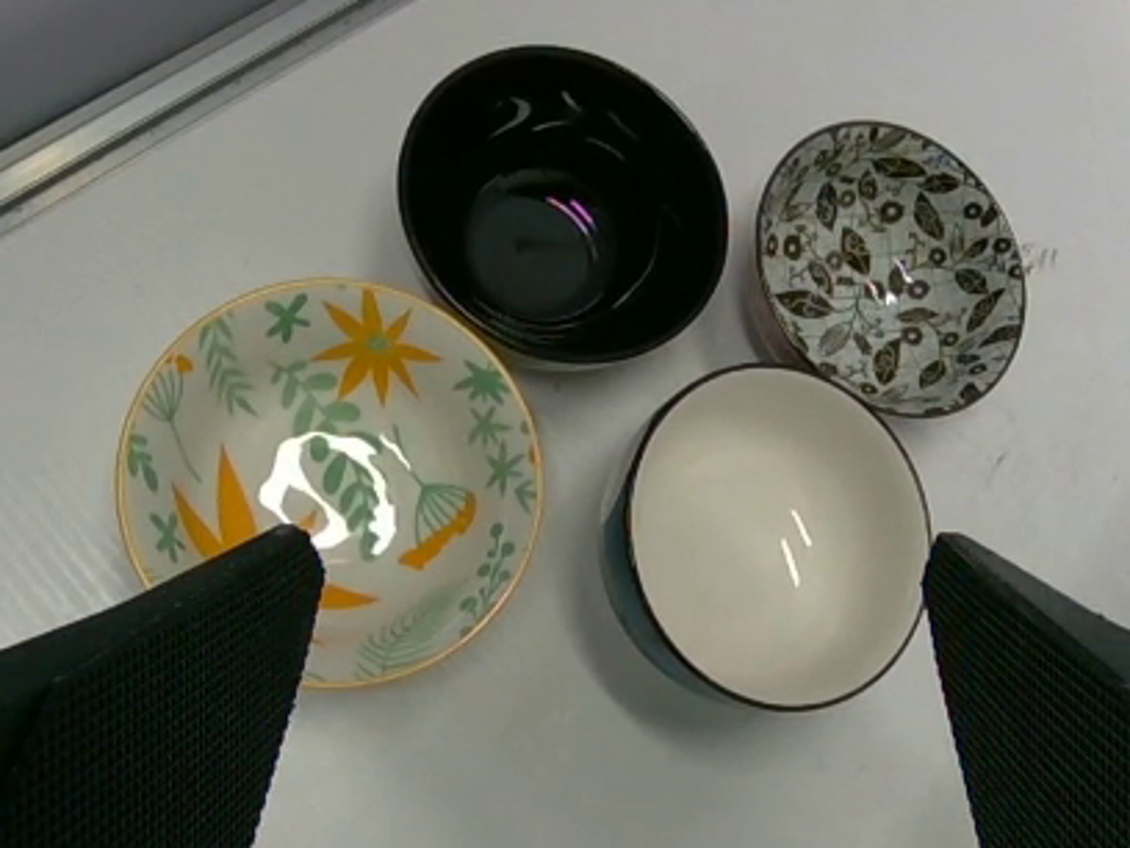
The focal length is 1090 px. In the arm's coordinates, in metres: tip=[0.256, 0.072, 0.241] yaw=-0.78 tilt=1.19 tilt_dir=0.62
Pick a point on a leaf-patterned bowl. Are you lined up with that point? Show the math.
Leaf-patterned bowl: at (336, 408)
Going straight down, the gripper lands at: (395, 644)
Error right in the picture: about -0.022 m
Error up in the picture: about 0.077 m
Picture right, in the arm's axes = (cos(yaw), sin(yaw)) = (cos(-0.78), sin(-0.78)) = (0.711, -0.703)
Picture up, in the arm's axes = (-sin(yaw), cos(yaw)) = (0.703, 0.711)
Move = error right * picture right + error up * picture up = -0.022 * (0.711, -0.703) + 0.077 * (0.703, 0.711) = (0.038, 0.070) m
Goal = tip + move = (0.256, 0.072) + (0.038, 0.070) = (0.294, 0.142) m
Distance to move = sqrt(0.038^2 + 0.070^2) = 0.080 m
Lined up (within 0.02 m)? 0.080 >= 0.02, so no
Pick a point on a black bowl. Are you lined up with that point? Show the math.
Black bowl: at (563, 200)
Going straight down, the gripper lands at: (395, 644)
Error right in the picture: about 0.053 m
Error up in the picture: about 0.164 m
Picture right, in the arm's axes = (cos(yaw), sin(yaw)) = (cos(-0.78), sin(-0.78)) = (0.711, -0.703)
Picture up, in the arm's axes = (-sin(yaw), cos(yaw)) = (0.703, 0.711)
Move = error right * picture right + error up * picture up = 0.053 * (0.711, -0.703) + 0.164 * (0.703, 0.711) = (0.153, 0.079) m
Goal = tip + move = (0.256, 0.072) + (0.153, 0.079) = (0.409, 0.151) m
Distance to move = sqrt(0.153^2 + 0.079^2) = 0.172 m
Lined up (within 0.02 m)? 0.172 >= 0.02, so no
